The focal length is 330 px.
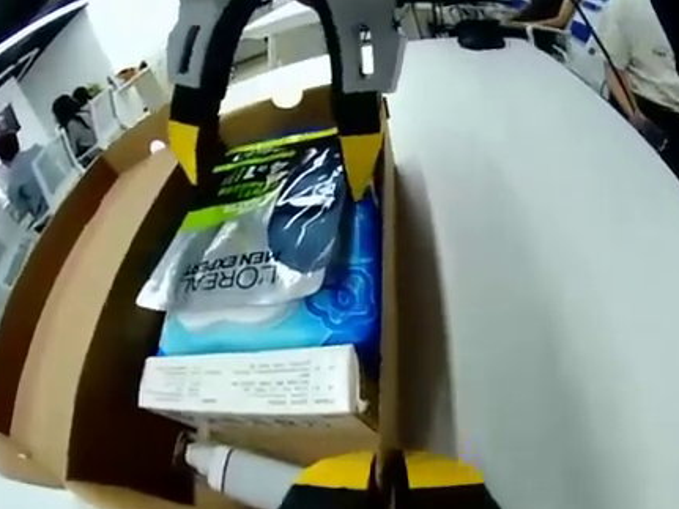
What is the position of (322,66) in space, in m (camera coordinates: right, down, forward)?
(-0.043, -0.363, 0.571)

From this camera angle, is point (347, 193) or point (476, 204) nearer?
point (347, 193)

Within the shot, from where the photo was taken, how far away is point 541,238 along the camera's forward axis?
0.207 meters

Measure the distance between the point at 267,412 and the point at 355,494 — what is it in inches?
2.05

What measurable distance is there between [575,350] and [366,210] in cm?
14.7

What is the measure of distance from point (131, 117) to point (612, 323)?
4630mm

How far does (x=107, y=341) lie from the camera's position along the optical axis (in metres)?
0.155

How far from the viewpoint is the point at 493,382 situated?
0.511 feet

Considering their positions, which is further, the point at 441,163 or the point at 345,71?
the point at 441,163

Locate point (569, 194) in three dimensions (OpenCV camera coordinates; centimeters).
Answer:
(18.8, -5.8, 22.8)

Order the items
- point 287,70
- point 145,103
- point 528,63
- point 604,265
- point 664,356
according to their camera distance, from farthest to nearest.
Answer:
1. point 145,103
2. point 287,70
3. point 528,63
4. point 604,265
5. point 664,356

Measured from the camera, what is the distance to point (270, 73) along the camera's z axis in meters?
0.643

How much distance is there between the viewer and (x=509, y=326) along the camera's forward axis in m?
0.173

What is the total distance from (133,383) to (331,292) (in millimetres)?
134

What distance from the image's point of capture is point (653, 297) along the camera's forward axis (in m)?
0.153

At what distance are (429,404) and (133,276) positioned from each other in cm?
19.4

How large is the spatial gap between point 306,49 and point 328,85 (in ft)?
7.141

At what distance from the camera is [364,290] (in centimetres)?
14.8

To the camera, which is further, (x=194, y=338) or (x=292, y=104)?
(x=292, y=104)

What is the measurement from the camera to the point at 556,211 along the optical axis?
220 mm

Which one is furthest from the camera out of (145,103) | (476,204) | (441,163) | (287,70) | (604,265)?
(145,103)

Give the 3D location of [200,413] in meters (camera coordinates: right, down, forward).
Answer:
(-0.061, 0.064, 0.121)

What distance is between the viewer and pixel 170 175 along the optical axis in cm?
23.4
